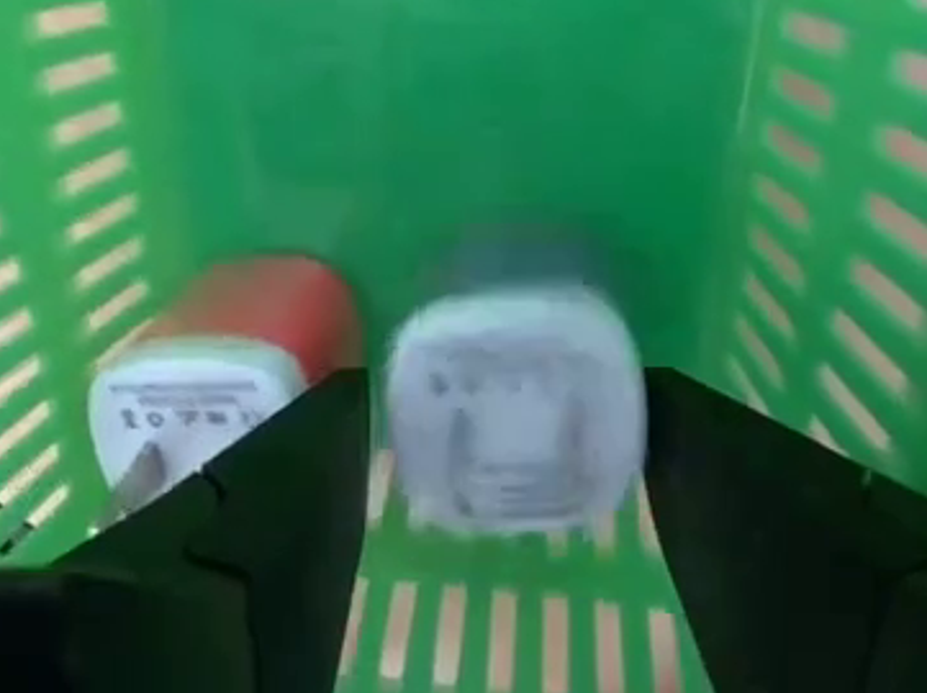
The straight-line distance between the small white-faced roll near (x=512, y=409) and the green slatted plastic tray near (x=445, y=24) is 6 centimeters.
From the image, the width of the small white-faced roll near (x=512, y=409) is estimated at 3 centimeters.
